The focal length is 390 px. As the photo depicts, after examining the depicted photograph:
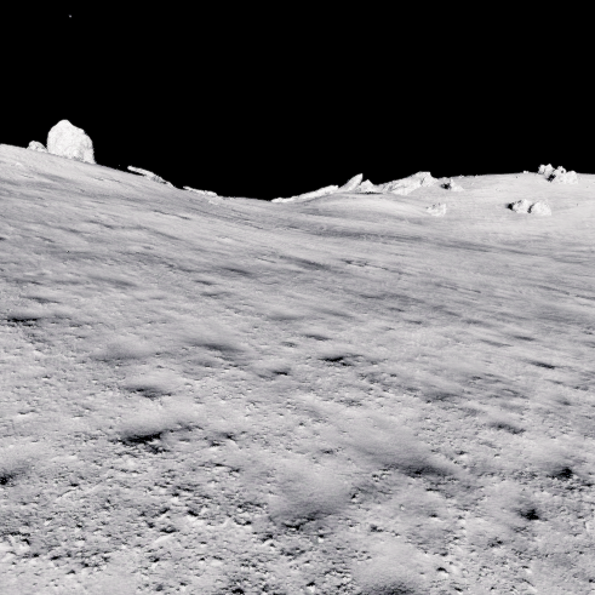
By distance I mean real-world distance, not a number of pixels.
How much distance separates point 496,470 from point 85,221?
1674 centimetres

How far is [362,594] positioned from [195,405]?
10.7 ft

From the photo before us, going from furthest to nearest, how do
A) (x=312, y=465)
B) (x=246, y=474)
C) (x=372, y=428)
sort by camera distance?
1. (x=372, y=428)
2. (x=312, y=465)
3. (x=246, y=474)

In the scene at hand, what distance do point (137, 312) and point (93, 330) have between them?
49.5 inches

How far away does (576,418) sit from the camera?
7220 mm

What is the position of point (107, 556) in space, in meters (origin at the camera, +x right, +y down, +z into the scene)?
(-1.61, 2.21, 3.45)

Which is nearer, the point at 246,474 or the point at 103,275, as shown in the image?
the point at 246,474

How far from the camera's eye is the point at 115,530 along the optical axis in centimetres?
369

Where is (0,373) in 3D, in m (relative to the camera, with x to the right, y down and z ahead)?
(-4.16, 1.07, 5.69)

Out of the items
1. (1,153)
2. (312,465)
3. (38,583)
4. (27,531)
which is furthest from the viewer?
(1,153)

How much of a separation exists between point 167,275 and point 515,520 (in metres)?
9.86

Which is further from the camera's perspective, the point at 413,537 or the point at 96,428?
the point at 96,428

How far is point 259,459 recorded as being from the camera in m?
4.89

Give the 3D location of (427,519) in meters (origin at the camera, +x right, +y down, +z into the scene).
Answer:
(1.47, 2.50, 4.38)

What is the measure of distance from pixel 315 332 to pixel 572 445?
17.4 ft

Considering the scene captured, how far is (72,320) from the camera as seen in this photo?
7.68 meters

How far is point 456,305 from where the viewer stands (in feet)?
44.8

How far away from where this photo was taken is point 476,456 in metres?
5.66

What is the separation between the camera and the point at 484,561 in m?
3.94

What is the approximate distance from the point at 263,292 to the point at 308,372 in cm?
462

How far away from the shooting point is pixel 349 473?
194 inches

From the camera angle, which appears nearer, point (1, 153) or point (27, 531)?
point (27, 531)

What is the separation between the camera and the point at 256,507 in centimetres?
419
